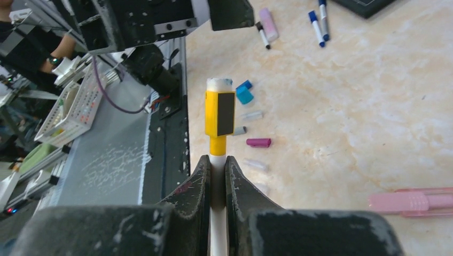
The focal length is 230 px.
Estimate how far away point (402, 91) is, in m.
0.30
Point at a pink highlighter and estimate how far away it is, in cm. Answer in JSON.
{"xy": [412, 202], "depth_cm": 22.4}
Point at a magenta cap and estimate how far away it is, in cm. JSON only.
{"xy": [254, 142], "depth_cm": 37.4}
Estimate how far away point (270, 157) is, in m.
0.35
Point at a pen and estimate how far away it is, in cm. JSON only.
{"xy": [325, 26], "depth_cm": 42.6}
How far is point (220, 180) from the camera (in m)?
0.12
